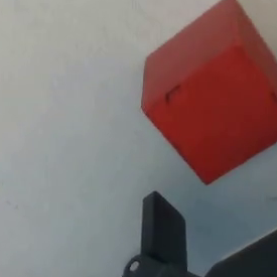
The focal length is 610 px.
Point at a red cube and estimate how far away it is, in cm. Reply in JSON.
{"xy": [216, 87], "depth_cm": 24.5}
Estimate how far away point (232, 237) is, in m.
0.360
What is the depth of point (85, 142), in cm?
32.1
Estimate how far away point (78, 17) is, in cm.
28.0
